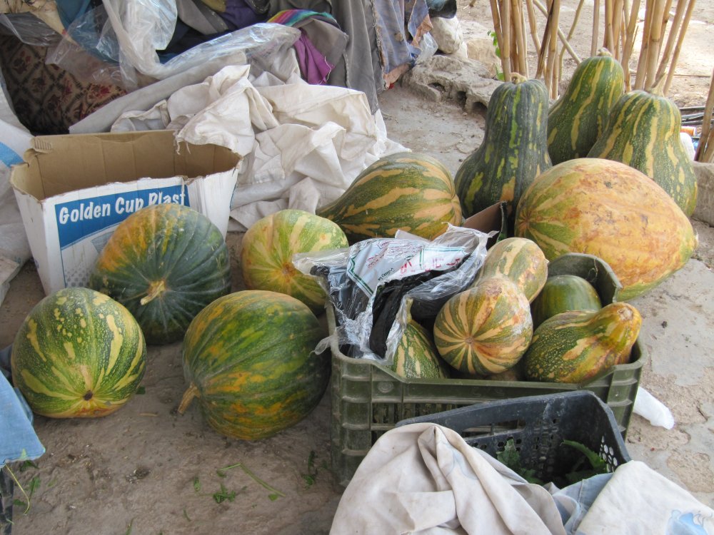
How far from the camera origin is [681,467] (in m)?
2.07

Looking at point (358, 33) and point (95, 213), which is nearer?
point (95, 213)

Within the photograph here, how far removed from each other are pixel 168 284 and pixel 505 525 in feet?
4.81

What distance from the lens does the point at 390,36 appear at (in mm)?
4801

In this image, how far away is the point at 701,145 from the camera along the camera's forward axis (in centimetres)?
381

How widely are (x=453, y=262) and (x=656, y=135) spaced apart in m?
1.47

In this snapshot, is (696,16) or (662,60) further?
(696,16)

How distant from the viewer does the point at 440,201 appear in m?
2.66

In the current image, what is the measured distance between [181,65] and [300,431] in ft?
7.35

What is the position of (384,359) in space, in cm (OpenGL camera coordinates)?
(8, -25, -178)

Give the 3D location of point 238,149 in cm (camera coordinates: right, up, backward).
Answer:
(-60, 60, -327)

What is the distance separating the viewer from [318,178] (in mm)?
3420

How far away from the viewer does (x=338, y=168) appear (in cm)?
339

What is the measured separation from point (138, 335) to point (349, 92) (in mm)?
2022

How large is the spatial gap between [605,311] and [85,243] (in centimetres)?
200

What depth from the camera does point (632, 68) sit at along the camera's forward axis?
654 centimetres

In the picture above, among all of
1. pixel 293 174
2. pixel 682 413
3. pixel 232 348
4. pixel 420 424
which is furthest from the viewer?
pixel 293 174

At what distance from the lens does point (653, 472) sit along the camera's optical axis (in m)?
1.45

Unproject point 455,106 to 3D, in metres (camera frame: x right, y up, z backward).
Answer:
(0.79, 1.30, -5.16)

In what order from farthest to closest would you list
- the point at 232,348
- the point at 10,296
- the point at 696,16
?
the point at 696,16, the point at 10,296, the point at 232,348

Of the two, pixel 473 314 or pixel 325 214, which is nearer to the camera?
pixel 473 314

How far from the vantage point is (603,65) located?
311 cm

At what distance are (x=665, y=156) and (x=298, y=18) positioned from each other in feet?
7.15
